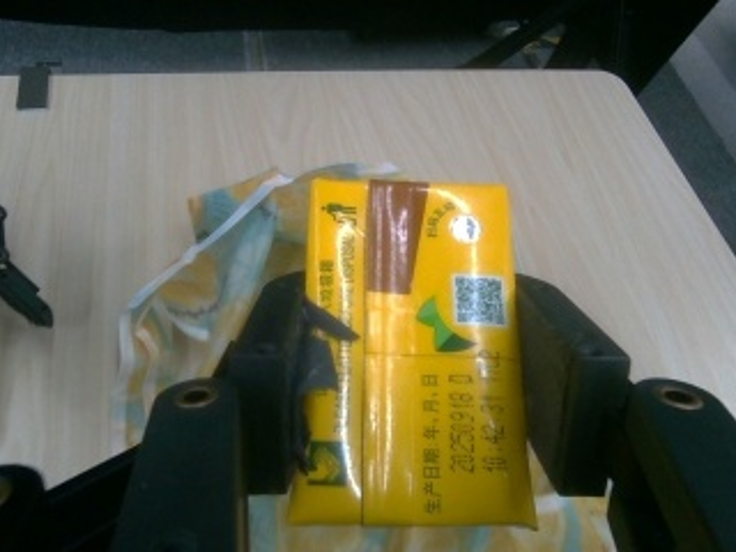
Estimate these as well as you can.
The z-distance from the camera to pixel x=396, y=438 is 8.4 centimeters.
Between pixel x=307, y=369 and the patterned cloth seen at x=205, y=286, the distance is 22.7 centimeters.
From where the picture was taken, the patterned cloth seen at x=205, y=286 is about 29.6 centimeters away.
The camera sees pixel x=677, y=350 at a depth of 36.5 centimeters.
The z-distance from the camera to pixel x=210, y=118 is 40.0 centimeters.
